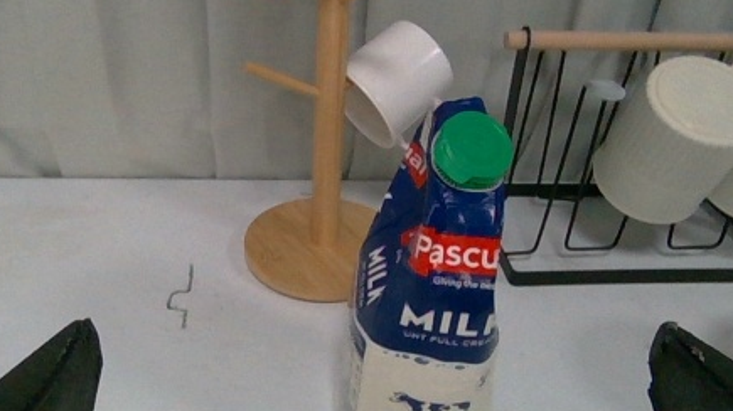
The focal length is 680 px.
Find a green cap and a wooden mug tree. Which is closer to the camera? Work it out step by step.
Green cap: at (472, 149), depth ≈ 26.5 cm
Wooden mug tree: at (304, 243), depth ≈ 52.7 cm
Comparison: 26.5 < 52.7
Answer: green cap
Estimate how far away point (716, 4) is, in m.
0.524
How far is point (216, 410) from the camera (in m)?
0.403
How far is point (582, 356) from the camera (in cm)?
44.6
